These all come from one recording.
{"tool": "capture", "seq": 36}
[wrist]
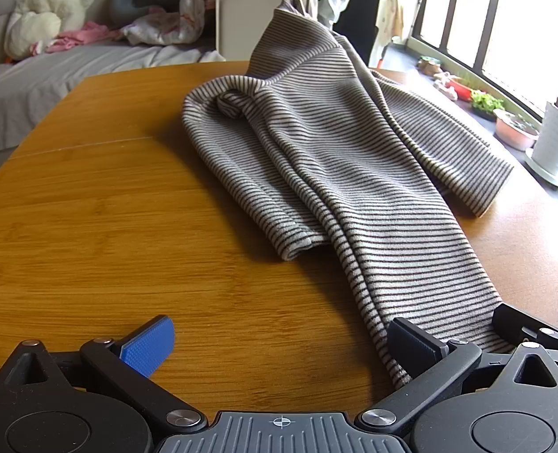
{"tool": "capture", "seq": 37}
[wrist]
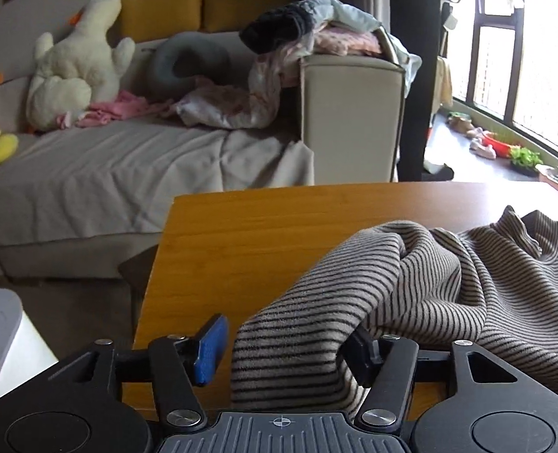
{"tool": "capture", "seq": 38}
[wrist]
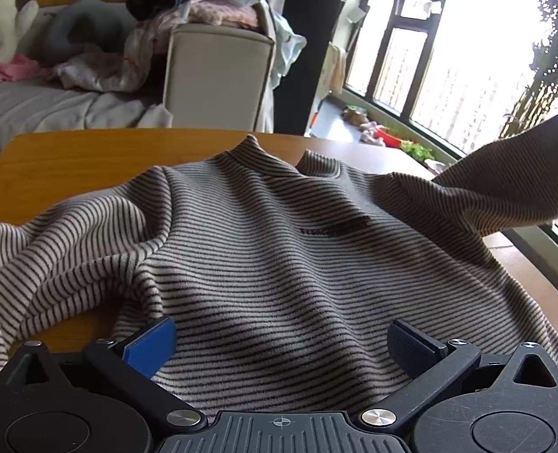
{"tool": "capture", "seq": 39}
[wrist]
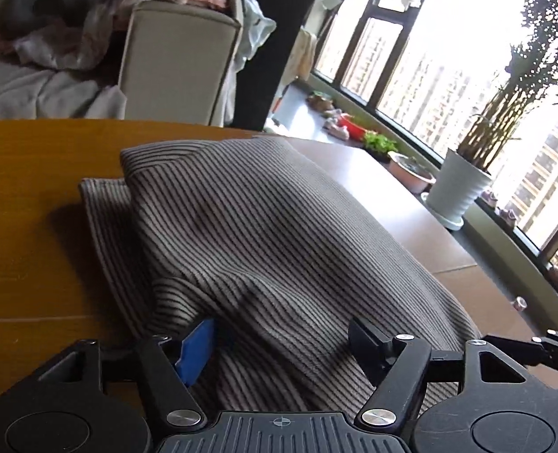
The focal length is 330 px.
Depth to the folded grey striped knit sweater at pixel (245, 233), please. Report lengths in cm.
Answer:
Approx. 16.9 cm
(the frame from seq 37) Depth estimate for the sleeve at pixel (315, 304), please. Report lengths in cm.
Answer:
Approx. 14.2 cm
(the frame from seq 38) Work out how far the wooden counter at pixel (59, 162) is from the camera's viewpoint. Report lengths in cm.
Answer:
Approx. 27.5 cm
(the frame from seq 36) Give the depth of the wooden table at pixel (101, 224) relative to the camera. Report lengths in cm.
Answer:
Approx. 20.6 cm
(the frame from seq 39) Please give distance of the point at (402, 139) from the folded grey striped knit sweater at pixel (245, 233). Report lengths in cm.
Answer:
Approx. 262.2 cm
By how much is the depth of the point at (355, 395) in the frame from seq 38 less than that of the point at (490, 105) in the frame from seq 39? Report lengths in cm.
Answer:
138.8 cm
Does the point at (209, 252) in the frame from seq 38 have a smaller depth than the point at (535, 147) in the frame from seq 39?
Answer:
Yes
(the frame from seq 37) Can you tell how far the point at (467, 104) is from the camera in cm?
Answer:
Approx. 291.3 cm
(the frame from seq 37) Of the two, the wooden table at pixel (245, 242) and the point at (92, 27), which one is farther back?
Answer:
The point at (92, 27)
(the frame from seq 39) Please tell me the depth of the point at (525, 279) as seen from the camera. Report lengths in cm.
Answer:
Approx. 153.6 cm
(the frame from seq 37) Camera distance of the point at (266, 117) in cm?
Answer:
Approx. 78.5 cm
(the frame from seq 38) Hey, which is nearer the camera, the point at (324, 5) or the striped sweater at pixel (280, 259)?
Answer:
The striped sweater at pixel (280, 259)
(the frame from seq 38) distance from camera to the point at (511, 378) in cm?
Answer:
Approx. 6.2 cm
